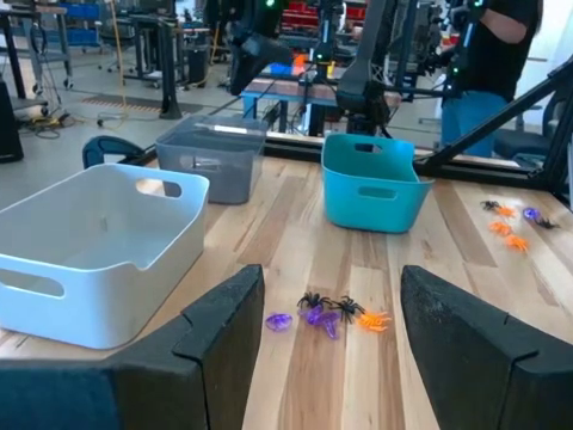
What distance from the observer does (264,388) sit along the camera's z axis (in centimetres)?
28.4

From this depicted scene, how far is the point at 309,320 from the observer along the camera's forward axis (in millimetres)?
350

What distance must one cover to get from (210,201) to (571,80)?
2.045 feet

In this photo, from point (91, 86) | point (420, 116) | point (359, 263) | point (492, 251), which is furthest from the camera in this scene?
point (91, 86)

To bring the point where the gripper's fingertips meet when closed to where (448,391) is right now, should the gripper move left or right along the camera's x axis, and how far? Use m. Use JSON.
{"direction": "right", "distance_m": 0.019}

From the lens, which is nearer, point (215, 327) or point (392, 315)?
point (215, 327)

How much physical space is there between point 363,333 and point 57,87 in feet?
18.639

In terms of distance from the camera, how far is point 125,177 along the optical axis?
1.468ft

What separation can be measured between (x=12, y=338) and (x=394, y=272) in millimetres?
361

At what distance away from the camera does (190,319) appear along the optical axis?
72 mm

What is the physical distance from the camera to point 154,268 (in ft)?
1.055

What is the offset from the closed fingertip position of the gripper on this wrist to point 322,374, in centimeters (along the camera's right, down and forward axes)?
(1.4, 10.4, 18.9)

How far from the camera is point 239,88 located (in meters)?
0.567

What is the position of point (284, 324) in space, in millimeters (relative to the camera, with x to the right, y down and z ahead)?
(-1, 98, 345)

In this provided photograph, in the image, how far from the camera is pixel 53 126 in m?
3.737

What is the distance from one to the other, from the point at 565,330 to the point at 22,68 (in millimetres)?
4642

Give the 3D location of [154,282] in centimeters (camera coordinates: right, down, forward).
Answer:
(-11.1, 5.7, 32.9)

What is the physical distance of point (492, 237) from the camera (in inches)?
20.56

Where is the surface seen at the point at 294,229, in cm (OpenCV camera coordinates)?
(1.1, 2.0, 50.4)

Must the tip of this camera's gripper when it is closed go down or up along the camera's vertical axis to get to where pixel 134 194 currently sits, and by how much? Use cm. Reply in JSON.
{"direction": "up", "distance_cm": 4.4}

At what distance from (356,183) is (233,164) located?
16.6 cm

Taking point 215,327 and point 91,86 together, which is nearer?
point 215,327

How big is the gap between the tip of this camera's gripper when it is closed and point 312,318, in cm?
25.5

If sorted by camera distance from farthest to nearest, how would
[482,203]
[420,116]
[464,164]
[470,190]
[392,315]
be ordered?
1. [420,116]
2. [464,164]
3. [470,190]
4. [482,203]
5. [392,315]

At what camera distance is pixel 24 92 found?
3702 mm

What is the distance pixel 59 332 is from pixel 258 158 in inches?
14.21

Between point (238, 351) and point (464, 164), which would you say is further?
point (464, 164)
